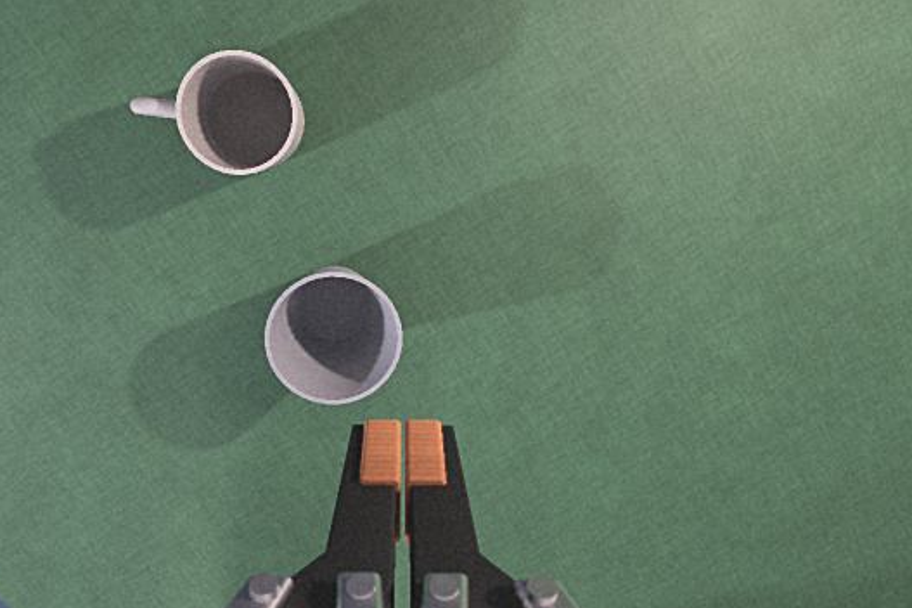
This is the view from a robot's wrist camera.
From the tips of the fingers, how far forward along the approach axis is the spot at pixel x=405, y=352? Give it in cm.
36 cm.
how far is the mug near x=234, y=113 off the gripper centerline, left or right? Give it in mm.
Left by 123 mm.
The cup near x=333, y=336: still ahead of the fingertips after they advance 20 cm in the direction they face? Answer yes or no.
Yes.
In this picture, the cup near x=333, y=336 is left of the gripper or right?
Left.
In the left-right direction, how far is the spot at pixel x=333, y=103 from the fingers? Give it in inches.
Left by 2 in.
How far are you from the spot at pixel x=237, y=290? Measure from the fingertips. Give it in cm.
39 cm.
